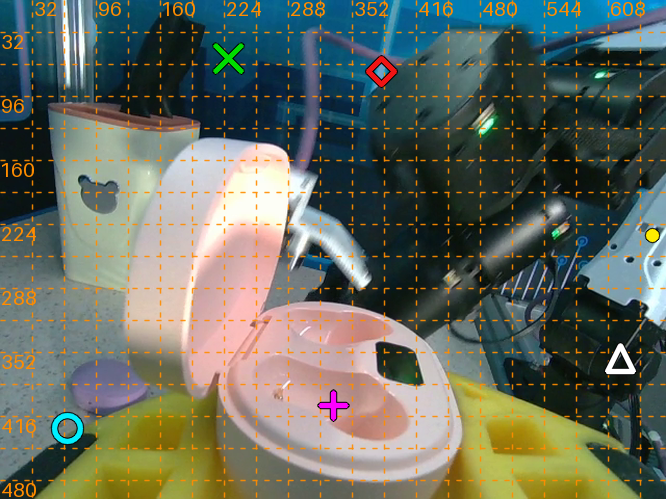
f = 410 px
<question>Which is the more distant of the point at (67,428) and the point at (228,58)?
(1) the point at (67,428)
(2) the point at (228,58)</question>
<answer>(2)</answer>
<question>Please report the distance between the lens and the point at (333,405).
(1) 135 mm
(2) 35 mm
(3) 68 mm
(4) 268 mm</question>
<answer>(3)</answer>
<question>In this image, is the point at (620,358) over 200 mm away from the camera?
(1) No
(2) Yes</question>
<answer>(2)</answer>
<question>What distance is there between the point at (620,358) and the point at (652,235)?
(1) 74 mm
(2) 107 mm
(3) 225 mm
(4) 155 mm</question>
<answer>(2)</answer>
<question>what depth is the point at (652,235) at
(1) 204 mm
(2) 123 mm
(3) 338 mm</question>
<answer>(3)</answer>
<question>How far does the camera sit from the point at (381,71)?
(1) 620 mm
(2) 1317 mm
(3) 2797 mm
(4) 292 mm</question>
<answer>(1)</answer>
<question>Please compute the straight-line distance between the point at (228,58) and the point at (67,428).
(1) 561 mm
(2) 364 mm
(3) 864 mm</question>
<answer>(1)</answer>
